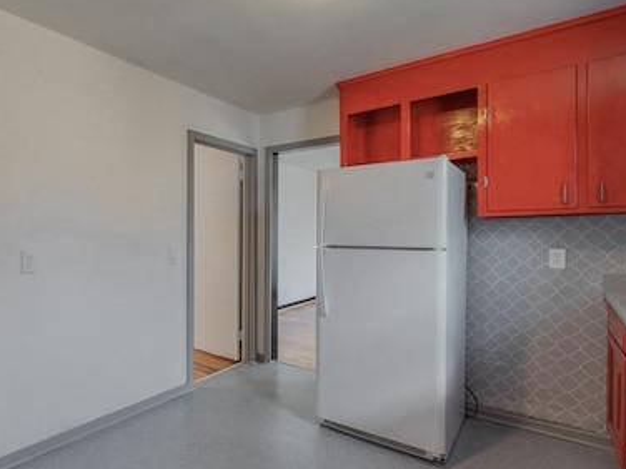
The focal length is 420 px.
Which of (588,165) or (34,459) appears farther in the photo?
(588,165)

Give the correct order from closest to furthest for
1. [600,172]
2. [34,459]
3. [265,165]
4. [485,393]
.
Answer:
[34,459] < [600,172] < [485,393] < [265,165]

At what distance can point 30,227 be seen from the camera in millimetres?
2026

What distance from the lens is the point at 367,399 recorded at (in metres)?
2.51

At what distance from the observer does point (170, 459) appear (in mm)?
2157

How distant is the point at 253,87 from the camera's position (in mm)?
3167

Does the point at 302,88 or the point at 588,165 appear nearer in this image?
the point at 588,165

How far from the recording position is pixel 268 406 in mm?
2954

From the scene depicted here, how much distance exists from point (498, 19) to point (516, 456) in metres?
2.32

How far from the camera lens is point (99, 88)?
7.92 ft

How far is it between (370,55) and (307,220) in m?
4.82

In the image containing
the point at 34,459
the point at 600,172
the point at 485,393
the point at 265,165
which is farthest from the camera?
the point at 265,165

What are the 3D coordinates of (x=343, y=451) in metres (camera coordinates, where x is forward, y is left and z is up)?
(2.43, -0.15, -1.21)

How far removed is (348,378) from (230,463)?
0.82 m

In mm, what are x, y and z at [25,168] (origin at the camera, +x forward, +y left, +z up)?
(2003, 1532, 353)

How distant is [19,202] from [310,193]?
581 centimetres

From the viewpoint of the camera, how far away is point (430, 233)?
2.34 meters

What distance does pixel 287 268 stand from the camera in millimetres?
6830

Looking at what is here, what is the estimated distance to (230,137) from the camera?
3545 millimetres

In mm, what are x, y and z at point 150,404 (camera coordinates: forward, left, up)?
(2768, 1138, -1191)

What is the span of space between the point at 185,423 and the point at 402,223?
181 centimetres

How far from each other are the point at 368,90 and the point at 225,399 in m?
2.43

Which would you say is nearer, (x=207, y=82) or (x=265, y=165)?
(x=207, y=82)
